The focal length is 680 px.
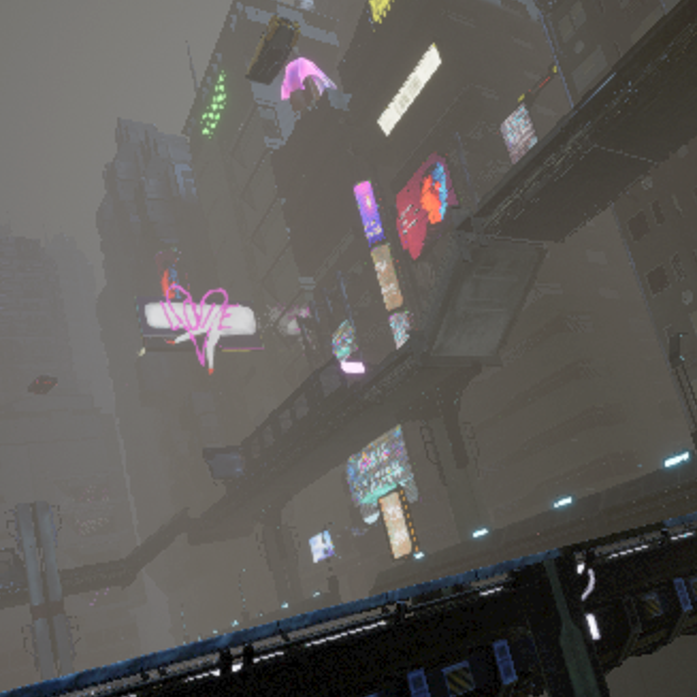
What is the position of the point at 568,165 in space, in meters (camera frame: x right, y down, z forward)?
(8.52, -6.87, 26.64)

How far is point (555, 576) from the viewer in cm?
908

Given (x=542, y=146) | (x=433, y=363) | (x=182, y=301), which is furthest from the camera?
(x=182, y=301)

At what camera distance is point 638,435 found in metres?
38.7

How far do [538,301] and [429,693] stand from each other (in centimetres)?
3565

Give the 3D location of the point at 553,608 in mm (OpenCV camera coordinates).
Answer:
(2848, 3628, 8808)

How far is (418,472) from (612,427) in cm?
1742

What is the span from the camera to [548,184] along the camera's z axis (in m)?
27.5

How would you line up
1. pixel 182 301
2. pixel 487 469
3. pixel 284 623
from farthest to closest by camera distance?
pixel 182 301
pixel 487 469
pixel 284 623

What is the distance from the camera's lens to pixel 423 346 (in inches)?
1348

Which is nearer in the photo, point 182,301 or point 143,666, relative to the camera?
point 143,666

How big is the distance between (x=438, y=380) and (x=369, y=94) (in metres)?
28.7

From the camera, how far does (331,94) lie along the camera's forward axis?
62775 mm

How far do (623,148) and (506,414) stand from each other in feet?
72.8

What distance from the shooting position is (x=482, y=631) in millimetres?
8178

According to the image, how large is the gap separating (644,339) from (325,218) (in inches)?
1224

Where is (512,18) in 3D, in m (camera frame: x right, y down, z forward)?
(12.63, -24.19, 54.18)

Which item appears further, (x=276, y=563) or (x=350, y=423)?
(x=276, y=563)

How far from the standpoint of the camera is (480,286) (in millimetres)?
33131

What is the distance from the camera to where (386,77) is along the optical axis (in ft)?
182

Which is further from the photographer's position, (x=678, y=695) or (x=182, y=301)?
(x=182, y=301)

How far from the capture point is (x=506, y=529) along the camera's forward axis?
2904 cm

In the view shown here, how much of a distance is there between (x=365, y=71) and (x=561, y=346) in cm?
3081
